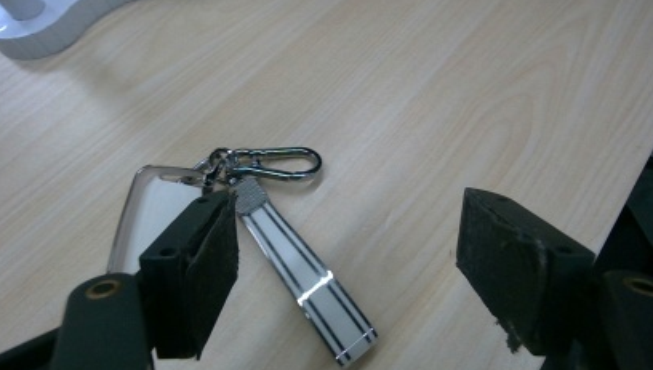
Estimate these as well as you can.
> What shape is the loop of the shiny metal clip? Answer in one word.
Oval
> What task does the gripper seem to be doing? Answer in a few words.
Reaching for the keychain-like item
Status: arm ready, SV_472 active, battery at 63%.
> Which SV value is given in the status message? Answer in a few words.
SV_472
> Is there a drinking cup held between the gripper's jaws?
No, there isn't.
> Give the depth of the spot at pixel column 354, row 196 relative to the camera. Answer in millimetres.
162 mm
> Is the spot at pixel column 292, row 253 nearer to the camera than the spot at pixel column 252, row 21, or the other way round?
The spot at pixel column 292, row 253
